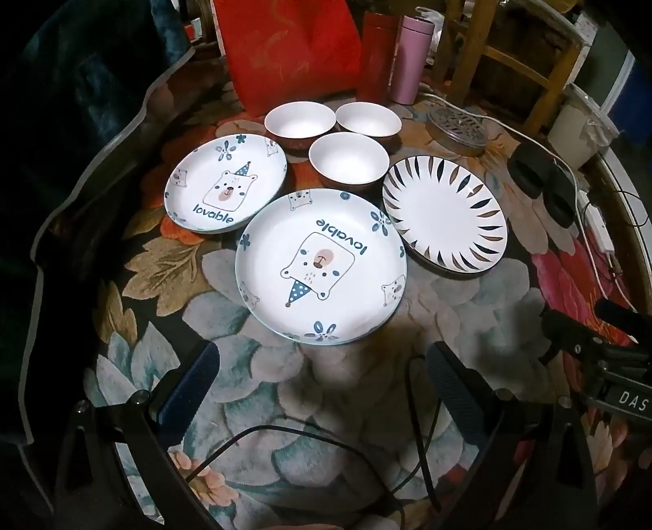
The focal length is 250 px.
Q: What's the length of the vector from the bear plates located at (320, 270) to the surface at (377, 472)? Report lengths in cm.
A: Close to 24.3 centimetres.
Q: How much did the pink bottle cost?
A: The photo doesn't show what the bottle cost, so I can't tell.
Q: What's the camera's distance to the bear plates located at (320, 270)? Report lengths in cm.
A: Looks like 28.8 centimetres.
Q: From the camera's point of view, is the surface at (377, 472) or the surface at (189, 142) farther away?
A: That would be the surface at (189, 142).
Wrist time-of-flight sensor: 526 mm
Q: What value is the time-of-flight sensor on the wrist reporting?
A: 526 mm
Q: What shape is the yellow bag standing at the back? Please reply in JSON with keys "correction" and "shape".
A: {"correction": "The bag at the back is red, not yellow", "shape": "roughly rectangular"}
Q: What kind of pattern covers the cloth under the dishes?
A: It has a pattern of large flowers and leaves in several colours.
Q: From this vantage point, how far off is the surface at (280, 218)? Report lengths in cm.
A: Roughly 30.1 centimetres.
